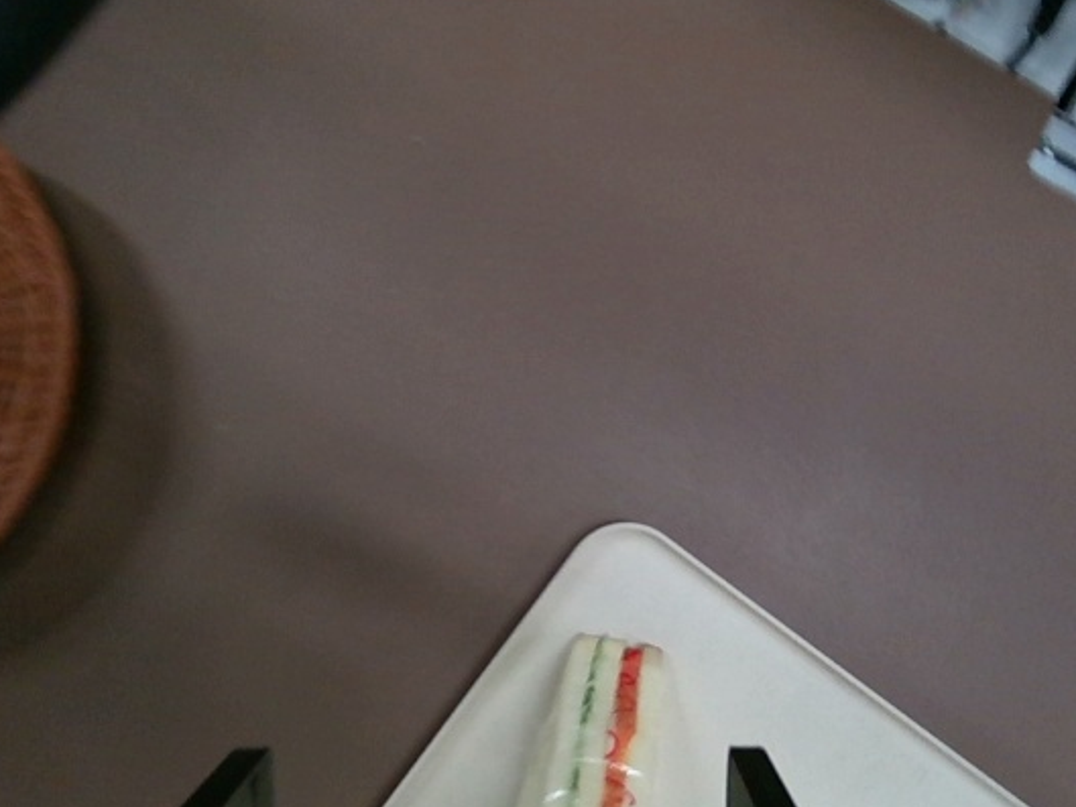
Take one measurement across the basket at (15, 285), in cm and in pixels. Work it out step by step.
Actual span ~ 17.9 cm
Opposite edges: (16, 163), (16, 521)
Apparent span = 521 - 163 = 358 px
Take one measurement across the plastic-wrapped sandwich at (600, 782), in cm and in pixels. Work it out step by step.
Actual span ~ 6.2 cm
Opposite edges: (530, 771), (647, 790)
Apparent span = sqrt((647 - 530)**2 + (790 - 771)**2) = 119 px
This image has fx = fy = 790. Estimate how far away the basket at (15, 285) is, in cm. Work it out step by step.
Distance = focal length * actual span / apparent span = 790 * 17.9 / 358 = 39.5 cm
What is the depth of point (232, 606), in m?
0.43
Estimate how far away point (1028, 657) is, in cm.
43.7
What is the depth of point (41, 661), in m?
0.42
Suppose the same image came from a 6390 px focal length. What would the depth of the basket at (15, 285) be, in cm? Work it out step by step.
Distance = focal length * actual span / apparent span = 6390 * 17.9 / 358 = 319.5 cm
